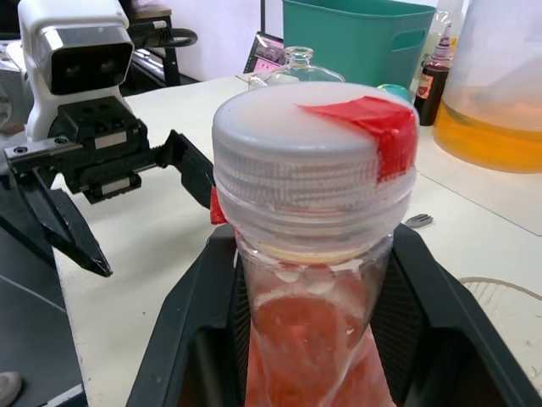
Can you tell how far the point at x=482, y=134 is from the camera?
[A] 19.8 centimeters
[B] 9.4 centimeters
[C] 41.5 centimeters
C
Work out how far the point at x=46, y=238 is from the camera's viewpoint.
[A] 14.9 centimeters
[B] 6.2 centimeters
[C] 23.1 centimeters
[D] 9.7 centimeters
A
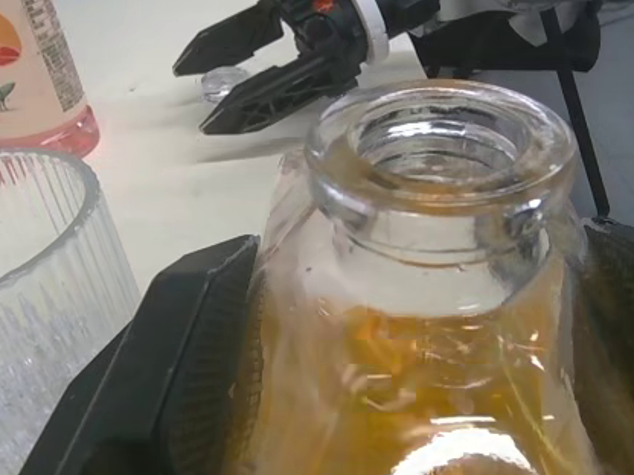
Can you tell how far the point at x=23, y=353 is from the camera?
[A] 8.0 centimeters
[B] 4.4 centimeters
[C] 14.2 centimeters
C
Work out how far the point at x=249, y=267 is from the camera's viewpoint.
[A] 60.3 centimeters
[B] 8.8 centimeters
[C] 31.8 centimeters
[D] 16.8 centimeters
B
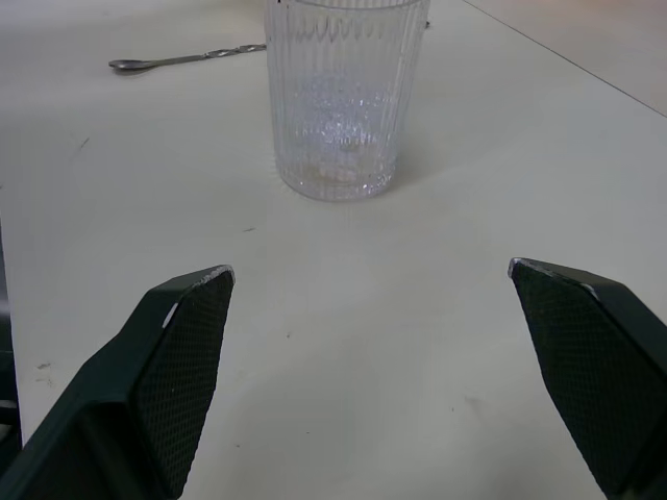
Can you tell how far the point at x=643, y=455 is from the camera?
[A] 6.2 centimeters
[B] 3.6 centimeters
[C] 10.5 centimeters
A
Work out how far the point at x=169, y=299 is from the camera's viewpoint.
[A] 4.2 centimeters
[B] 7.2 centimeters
B
